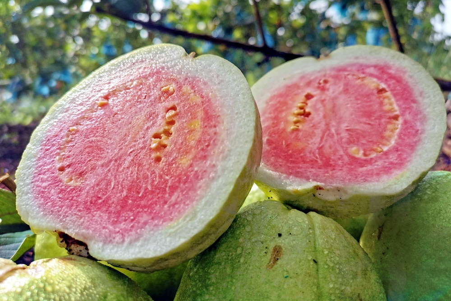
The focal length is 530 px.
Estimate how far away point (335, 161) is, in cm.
20.6
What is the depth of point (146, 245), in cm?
16.8
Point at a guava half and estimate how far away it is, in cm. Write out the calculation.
Pixel: (144, 159)
Edges: (32, 226), (250, 93)
Span in the image = √((250 − 32)² + (226 − 93)²) = 255 px
Physical span ≈ 8.8 cm
Depth = focal length × physical span / span in the image = 530 × 8.8 / 255 = 18.3 cm
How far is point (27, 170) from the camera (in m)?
0.19
